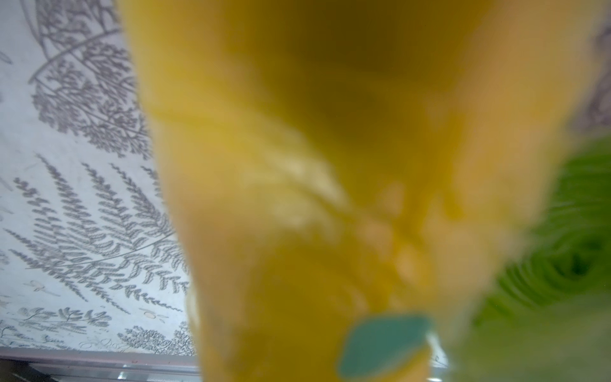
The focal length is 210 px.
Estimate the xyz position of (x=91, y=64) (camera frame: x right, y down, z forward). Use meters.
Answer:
(-0.065, -0.035, 0.066)

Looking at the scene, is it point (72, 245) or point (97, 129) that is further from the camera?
point (72, 245)

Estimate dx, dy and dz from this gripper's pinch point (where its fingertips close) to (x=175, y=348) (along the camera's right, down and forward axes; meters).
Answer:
(-0.102, 0.071, 0.077)

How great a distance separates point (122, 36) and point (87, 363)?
11.66 inches

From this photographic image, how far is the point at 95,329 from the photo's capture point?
16.7 centimetres

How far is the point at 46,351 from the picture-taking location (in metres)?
0.202

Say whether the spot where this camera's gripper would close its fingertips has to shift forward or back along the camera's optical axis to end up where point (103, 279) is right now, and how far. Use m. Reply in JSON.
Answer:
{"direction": "forward", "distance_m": 0.033}

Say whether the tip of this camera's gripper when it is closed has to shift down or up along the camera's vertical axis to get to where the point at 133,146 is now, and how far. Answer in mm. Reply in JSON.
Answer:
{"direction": "up", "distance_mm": 65}

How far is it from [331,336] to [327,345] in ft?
0.128

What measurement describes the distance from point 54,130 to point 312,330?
12.7 centimetres

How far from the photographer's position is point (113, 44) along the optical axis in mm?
63

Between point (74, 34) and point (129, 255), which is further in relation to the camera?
point (129, 255)

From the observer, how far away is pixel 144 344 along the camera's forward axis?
0.569 feet

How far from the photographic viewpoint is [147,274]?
12.1 centimetres

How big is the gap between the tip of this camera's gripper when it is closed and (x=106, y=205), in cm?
9.8

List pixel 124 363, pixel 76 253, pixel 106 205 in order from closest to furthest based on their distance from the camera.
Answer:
pixel 106 205 < pixel 76 253 < pixel 124 363

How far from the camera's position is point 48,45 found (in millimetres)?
64

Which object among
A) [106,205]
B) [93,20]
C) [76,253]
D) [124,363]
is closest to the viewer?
[93,20]

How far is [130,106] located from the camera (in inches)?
2.83

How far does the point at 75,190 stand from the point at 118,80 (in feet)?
0.191

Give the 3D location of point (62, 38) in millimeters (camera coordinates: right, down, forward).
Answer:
(-70, -41, 63)

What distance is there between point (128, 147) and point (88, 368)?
0.276 meters

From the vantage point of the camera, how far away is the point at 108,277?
126 millimetres

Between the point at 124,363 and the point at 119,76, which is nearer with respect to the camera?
the point at 119,76

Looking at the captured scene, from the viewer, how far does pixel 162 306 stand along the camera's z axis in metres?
0.138

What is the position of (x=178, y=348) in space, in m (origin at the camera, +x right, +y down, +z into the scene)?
(-0.098, 0.120, 0.171)

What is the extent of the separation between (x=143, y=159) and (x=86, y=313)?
15.1 cm
